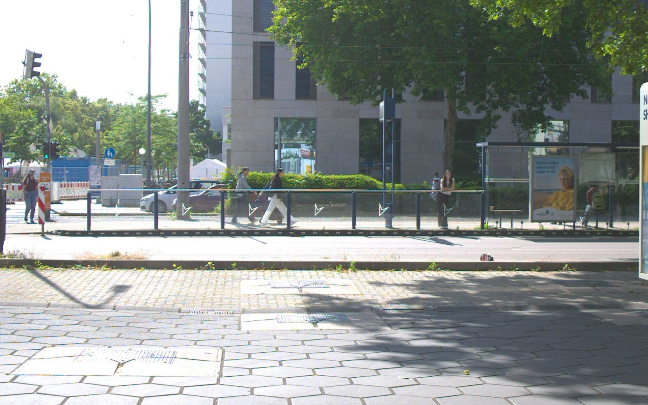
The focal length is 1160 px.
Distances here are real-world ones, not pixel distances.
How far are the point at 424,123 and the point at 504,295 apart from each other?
53.6m

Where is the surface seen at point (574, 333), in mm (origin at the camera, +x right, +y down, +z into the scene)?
(2559, 1357, 11700)

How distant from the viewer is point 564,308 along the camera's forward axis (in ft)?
45.2

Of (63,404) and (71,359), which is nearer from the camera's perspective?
(63,404)

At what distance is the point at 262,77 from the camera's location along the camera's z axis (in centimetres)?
6785

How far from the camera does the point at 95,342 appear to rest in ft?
35.3

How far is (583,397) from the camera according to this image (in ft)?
27.0

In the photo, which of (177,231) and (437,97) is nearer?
(177,231)

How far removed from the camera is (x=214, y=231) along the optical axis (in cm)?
3108

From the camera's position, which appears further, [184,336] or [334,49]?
[334,49]

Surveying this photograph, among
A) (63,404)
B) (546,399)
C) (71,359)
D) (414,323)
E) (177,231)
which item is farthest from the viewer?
(177,231)

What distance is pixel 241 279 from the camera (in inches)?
652

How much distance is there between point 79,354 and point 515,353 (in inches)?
153

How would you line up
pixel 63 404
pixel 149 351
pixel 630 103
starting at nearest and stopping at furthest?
1. pixel 63 404
2. pixel 149 351
3. pixel 630 103

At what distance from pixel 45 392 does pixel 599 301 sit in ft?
27.0

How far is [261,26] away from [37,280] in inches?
2093

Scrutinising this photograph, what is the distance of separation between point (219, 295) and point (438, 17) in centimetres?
3941

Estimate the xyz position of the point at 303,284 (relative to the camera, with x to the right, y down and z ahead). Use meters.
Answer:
(-0.24, 1.15, 15.49)

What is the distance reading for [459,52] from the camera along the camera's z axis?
51.8 metres

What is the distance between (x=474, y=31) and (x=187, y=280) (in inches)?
1639

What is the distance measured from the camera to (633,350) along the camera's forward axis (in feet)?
34.7

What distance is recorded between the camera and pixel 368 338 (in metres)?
11.4

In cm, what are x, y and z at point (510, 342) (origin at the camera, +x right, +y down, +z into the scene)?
(181, 137, 1110)
